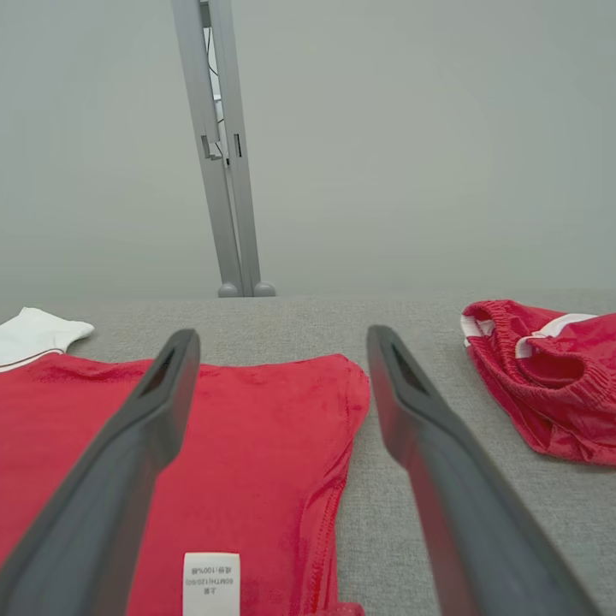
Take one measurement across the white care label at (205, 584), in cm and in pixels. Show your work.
Real size ≈ 2.5 cm
Endpoints: (183, 584), (239, 584)
Size in the image = 239 − 183 = 56 px
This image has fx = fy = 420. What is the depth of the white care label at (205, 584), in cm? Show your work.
Distance = focal length × real size / size in the image = 420 × 2.5 / 56 = 18.8 cm
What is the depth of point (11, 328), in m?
0.448
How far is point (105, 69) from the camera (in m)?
0.636
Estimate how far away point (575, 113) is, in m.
0.580
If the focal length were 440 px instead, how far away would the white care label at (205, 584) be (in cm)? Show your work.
Distance = focal length × real size / size in the image = 440 × 2.5 / 56 = 19.6 cm
